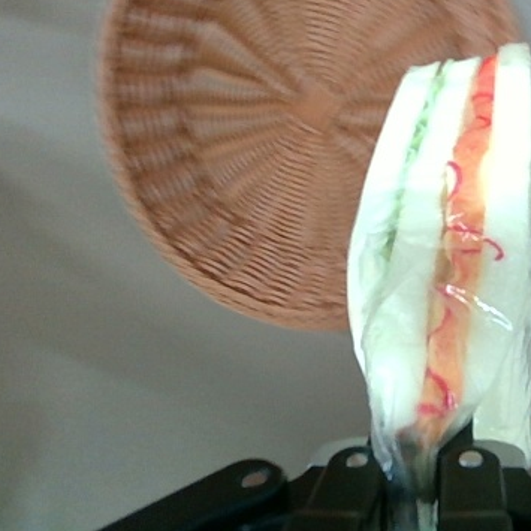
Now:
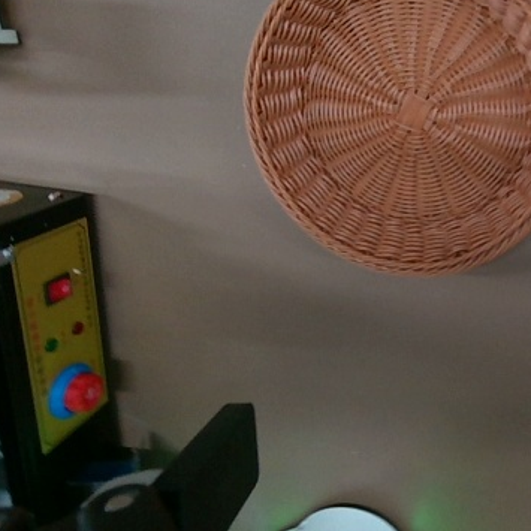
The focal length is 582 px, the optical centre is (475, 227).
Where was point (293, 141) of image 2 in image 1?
[161, 111]
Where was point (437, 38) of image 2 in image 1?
[368, 19]
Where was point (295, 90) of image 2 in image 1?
[178, 47]
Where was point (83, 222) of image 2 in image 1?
out of view
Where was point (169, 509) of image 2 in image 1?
on the gripper
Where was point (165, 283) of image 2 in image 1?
out of view
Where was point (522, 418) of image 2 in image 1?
out of view
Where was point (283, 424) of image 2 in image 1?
[82, 475]
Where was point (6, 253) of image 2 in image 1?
out of view
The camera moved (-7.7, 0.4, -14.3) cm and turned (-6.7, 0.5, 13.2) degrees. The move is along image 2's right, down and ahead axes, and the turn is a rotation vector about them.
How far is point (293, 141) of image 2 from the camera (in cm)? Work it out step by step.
Same point in image 1: (161, 111)
Lens distortion: small
Corrected for the turn = (161, 111) rotated by (6.7, -0.5, -13.2) degrees = (120, 117)
Shift in x = 120 − 293 = -173 px
Pixels from centre = 120 − 475 = -355 px
Depth = (focal length × move right − pixels from centre × move ahead) ÷ shift = (582 × (-7.7) − (-355) × (-14.3)) ÷ (-173) = (-4481.4 − 5076.5) ÷ (-173) = -9557.9 ÷ (-173) = 55.2 cm
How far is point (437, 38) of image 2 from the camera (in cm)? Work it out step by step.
Same point in image 1: (368, 19)
Lens distortion: small
Corrected for the turn = (368, 19) rotated by (6.7, -0.5, -13.2) degrees = (303, -29)
Shift in x = 303 − 437 = -134 px
Pixels from centre = 303 − 475 = -172 px
Depth = (focal length × move right − pixels from centre × move ahead) ÷ shift = (582 × (-7.7) − (-172) × (-14.3)) ÷ (-134) = (-4481.4 − 2459.6) ÷ (-134) = -6941 ÷ (-134) = 51.8 cm
